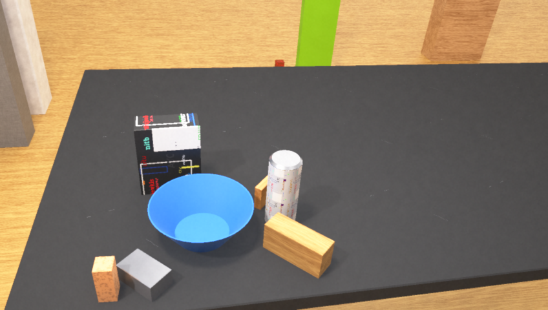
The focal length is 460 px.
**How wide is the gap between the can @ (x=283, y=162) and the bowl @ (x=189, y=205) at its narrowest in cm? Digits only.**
2.6

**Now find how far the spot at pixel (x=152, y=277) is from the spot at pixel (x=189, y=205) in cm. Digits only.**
17.2

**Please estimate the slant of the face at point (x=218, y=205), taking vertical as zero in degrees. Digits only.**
33

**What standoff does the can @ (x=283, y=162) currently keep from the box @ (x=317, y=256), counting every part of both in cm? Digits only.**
0.8

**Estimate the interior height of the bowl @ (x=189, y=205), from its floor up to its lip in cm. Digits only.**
5.7

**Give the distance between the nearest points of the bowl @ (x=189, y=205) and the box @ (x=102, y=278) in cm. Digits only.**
7.3

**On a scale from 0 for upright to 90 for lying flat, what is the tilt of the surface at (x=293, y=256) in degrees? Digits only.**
0

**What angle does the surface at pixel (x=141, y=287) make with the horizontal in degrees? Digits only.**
90

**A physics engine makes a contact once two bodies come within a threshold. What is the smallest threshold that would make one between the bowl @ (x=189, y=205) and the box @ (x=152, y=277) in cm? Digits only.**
3.6

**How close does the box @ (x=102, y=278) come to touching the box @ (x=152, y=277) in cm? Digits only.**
0.7

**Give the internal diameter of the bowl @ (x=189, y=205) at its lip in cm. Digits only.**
16.2

